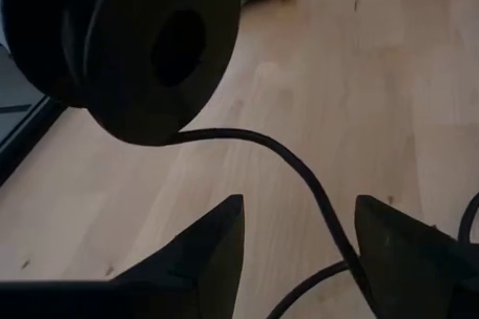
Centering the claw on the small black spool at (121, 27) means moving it 4.9 cm to the left and 5.6 cm up.
